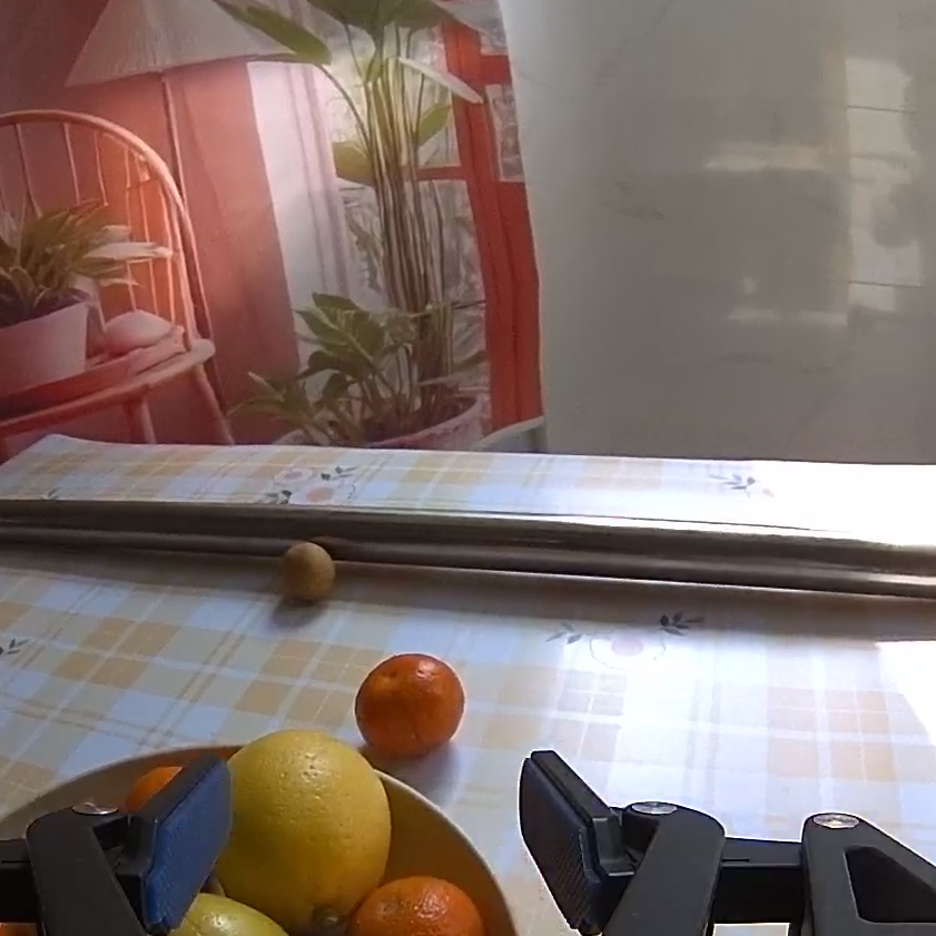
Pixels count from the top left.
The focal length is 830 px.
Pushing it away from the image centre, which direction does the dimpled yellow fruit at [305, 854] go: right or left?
left

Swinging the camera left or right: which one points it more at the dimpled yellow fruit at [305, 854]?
left

